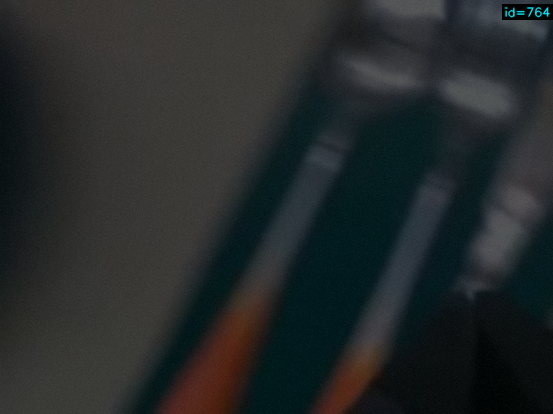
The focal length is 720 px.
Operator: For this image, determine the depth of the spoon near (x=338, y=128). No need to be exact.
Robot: Roughly 247 mm.
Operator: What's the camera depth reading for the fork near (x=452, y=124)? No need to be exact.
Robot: Roughly 234 mm.
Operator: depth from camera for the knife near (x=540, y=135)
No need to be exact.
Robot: Roughly 224 mm.
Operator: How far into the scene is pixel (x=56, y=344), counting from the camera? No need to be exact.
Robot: Roughly 262 mm.
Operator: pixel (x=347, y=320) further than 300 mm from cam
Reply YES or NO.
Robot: NO.
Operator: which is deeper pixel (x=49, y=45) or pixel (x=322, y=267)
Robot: Pixel (x=49, y=45).
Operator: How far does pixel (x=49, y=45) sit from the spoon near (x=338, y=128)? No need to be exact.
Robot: Roughly 128 mm.
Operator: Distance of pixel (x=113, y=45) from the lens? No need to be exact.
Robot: Roughly 294 mm.
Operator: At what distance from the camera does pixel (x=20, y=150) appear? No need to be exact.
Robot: Roughly 286 mm.
